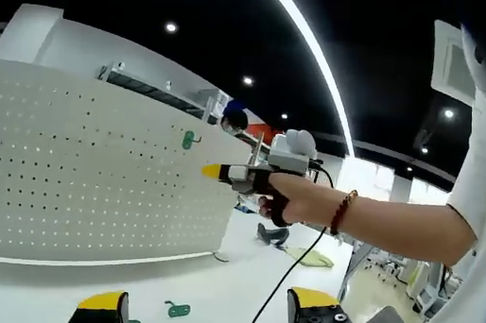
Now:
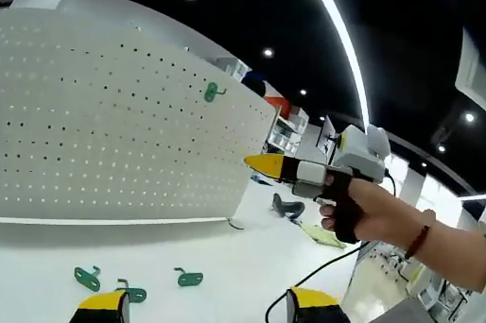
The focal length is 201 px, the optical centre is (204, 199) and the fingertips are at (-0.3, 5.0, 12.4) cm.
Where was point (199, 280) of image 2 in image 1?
[187, 311]
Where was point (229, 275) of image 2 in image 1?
[215, 305]
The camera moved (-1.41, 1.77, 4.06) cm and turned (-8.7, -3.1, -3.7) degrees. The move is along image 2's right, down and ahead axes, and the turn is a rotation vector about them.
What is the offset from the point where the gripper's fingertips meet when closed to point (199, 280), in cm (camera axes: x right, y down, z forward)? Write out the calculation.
Same point in image 1: (187, 311)
Lens distortion: too large to triangulate
Depth by eye ≈ 30.9 cm
Right of the camera ≈ -0.7 cm
Down from the camera ≈ 13.3 cm
Offset = (right, down, depth) - fingertips = (-0.7, 13.3, 30.9) - (-0.3, 5.0, 12.4) = (-0.4, 8.3, 18.5) cm
Between the fingers? no
